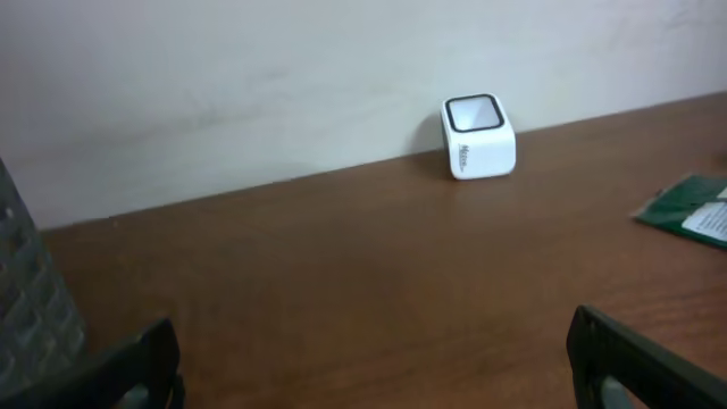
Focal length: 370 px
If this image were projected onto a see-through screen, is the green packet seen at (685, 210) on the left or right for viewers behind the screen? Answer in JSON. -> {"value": "left"}
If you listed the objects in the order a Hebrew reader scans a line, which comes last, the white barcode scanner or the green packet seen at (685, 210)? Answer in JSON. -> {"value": "the white barcode scanner"}
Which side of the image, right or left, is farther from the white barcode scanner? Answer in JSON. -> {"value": "left"}
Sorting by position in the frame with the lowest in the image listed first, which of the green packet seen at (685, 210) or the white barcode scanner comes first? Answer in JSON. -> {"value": "the green packet"}
